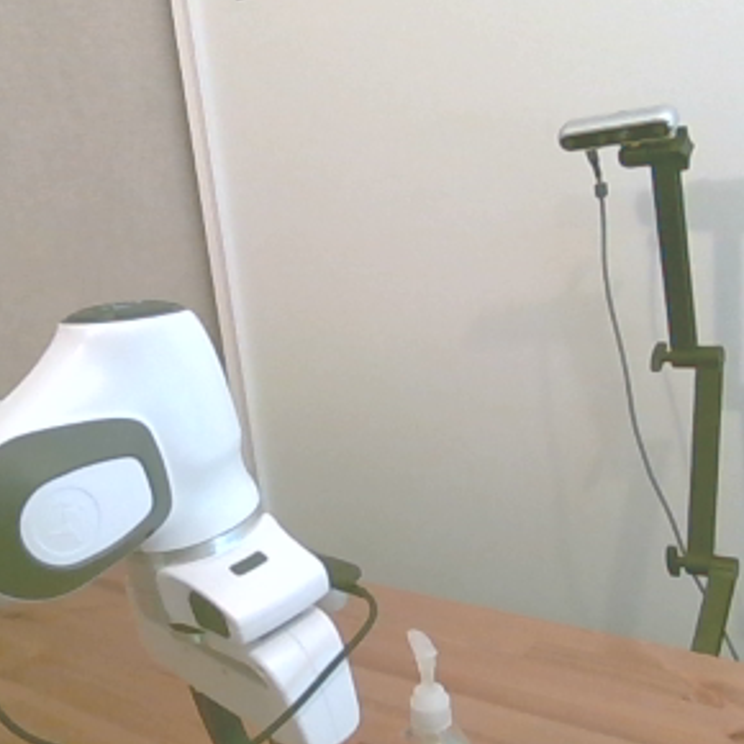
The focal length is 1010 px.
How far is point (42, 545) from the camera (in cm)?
48.2
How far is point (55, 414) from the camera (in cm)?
49.9
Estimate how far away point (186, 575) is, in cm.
54.8
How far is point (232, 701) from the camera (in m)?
0.603
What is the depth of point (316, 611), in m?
0.549
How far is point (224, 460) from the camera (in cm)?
55.2
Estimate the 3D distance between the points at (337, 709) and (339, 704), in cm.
0.3
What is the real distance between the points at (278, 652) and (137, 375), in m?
0.163
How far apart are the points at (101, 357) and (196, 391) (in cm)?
5.4
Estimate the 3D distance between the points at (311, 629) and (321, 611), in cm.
1.3
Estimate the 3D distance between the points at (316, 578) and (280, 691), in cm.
6.2
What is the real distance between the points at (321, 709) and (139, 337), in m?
0.220
